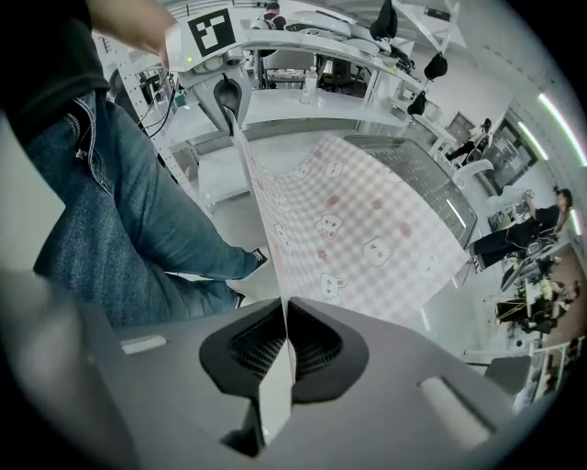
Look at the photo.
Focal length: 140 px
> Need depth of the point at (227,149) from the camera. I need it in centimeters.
114.9 cm
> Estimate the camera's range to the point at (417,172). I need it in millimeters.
458 mm
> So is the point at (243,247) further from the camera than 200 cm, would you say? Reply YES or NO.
NO
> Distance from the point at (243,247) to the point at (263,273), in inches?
9.1 in
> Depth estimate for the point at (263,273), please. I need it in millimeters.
872 mm
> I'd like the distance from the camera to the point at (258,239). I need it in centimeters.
97.0 cm
